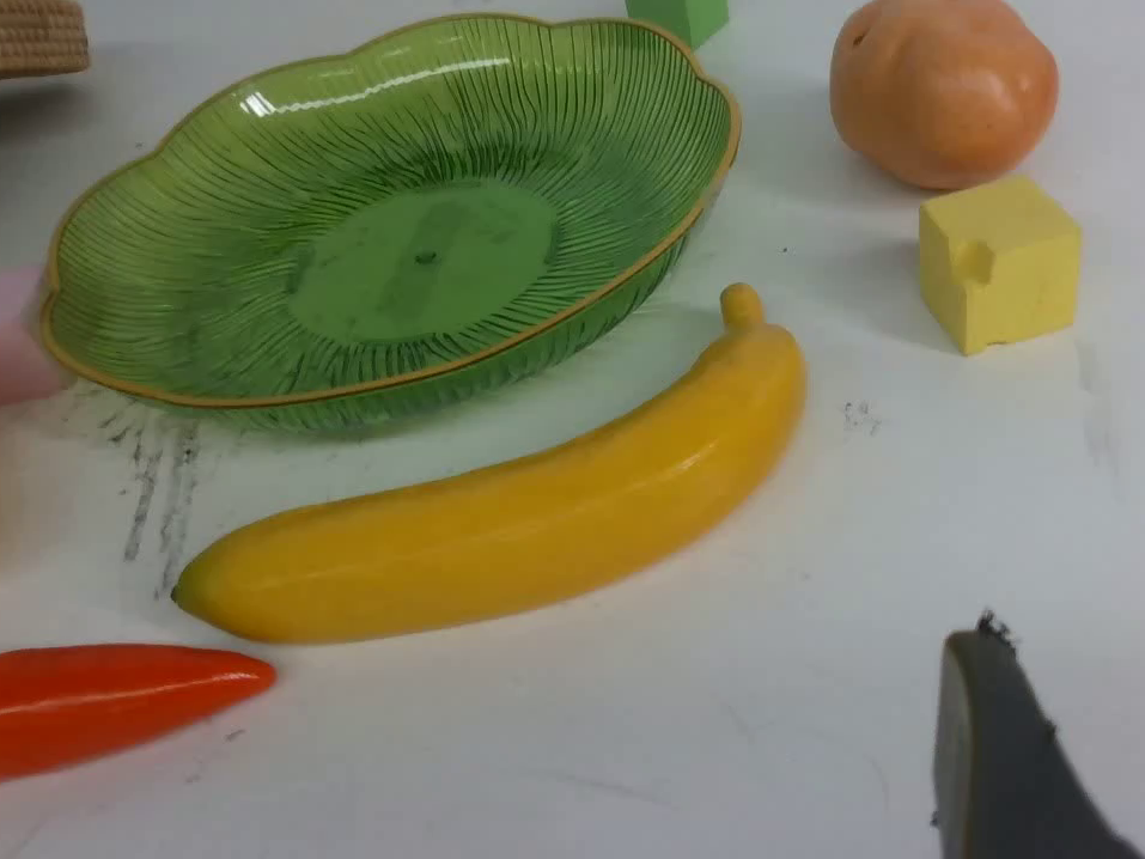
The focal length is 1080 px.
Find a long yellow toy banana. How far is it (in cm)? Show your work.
Location: (507, 524)
Edge pixels: (254, 640), (806, 368)
Size in the image = √((806 - 254)² + (640 - 368)²) = 615 px
True size ≈ 16.3 cm
Depth = focal length · true size / size in the image = 1080 · 16.3 / 615 = 28.6 cm
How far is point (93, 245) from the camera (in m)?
0.402
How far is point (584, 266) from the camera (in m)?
0.391
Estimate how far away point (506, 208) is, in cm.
43.1
